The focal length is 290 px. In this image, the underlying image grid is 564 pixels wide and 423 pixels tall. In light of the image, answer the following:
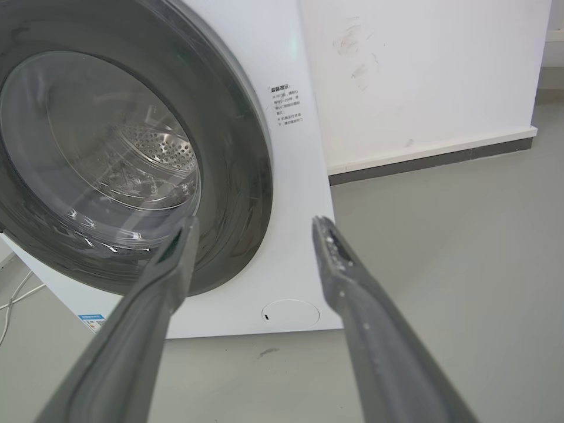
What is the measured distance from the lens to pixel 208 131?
0.330 meters

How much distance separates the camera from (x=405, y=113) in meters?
0.967

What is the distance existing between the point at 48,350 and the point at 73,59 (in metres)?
0.881

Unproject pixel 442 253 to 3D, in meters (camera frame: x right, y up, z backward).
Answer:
(0.402, -0.106, -0.770)

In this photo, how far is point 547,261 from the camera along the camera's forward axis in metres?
0.682

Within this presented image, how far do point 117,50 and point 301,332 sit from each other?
0.629 meters

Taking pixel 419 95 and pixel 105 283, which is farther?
pixel 419 95

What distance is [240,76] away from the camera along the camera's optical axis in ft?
0.965

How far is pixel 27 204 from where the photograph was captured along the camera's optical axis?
0.432 meters

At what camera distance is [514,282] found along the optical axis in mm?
661

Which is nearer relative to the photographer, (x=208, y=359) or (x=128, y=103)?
(x=128, y=103)

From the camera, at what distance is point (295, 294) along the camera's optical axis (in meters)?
0.559

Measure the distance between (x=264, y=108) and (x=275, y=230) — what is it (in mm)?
192

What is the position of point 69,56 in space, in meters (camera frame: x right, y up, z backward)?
(-0.245, 0.180, -0.301)

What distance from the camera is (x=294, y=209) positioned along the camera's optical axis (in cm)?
43.6

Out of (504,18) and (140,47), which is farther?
(504,18)

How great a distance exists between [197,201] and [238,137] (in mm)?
144

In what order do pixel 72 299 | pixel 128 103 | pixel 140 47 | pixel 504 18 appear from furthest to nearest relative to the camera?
pixel 504 18, pixel 72 299, pixel 128 103, pixel 140 47

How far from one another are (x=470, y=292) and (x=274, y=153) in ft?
1.860

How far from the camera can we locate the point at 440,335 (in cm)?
60.5

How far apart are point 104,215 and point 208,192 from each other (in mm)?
252

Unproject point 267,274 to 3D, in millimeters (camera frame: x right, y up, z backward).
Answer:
(-28, -115, -527)

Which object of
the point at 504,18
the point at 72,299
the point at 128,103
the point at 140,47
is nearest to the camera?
the point at 140,47
